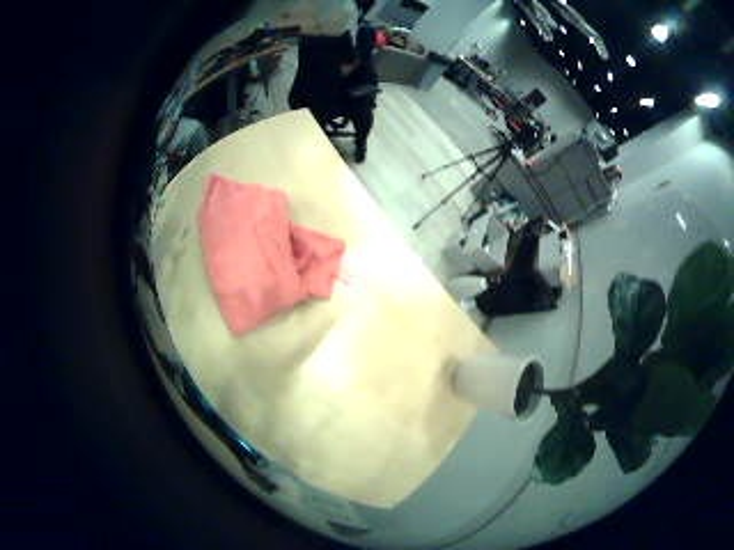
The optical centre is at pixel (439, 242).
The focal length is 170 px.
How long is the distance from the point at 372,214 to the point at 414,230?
3.300ft

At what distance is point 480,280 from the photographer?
1.12m

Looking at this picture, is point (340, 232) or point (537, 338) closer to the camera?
point (340, 232)

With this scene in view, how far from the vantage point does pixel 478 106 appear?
425.4 centimetres

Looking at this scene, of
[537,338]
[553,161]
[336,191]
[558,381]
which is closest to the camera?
[336,191]

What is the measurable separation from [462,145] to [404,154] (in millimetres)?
1274

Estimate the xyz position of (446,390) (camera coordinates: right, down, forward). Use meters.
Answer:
(0.017, 0.433, 0.402)

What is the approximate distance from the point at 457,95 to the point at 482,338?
208.97 inches

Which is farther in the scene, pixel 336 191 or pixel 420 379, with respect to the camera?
pixel 336 191

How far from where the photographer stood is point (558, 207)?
1.64m

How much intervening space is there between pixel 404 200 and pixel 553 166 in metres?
1.52

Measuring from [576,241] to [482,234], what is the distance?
1.03 meters

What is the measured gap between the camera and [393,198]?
1.47m

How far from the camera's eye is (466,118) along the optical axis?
323.6cm

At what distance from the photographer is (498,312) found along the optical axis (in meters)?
1.40

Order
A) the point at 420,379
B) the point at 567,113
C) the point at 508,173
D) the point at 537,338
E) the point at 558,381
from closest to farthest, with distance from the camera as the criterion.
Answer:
the point at 420,379 < the point at 558,381 < the point at 537,338 < the point at 508,173 < the point at 567,113

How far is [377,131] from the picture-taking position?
1624mm

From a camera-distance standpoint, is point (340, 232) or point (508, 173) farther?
point (508, 173)

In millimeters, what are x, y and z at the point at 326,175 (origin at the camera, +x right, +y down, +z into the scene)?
(-329, -194, 423)

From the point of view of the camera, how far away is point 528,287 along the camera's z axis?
1.11m

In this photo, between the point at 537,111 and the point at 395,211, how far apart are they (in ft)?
24.49

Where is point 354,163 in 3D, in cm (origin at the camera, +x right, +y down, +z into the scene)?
(-76.6, -69.9, 135.3)

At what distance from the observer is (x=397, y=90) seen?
2185 millimetres
